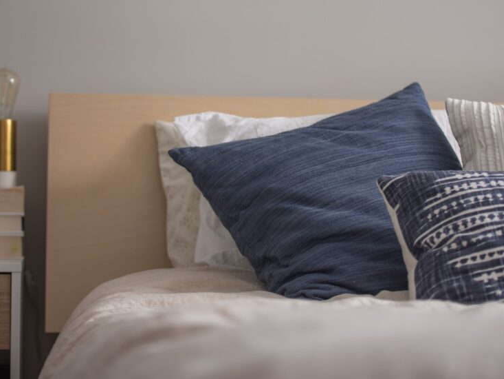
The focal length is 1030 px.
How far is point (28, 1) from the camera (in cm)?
229.3
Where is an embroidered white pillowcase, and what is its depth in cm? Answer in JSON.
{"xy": [187, 199], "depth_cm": 206.8}
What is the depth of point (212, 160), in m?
1.845
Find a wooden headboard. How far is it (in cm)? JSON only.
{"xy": [123, 185], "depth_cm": 216.9}
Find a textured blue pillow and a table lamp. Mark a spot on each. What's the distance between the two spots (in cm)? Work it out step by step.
Textured blue pillow: at (322, 196), depth: about 173.1 cm
Table lamp: at (1, 131), depth: about 215.4 cm
Gap across the image: about 64.0 cm
Depth gap = 215.4 - 173.1 = 42.3 cm
Distance = sqrt(gap across the image^2 + depth gap^2) = sqrt(64.0^2 + 42.3^2) = 76.7 cm
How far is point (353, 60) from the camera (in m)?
2.378
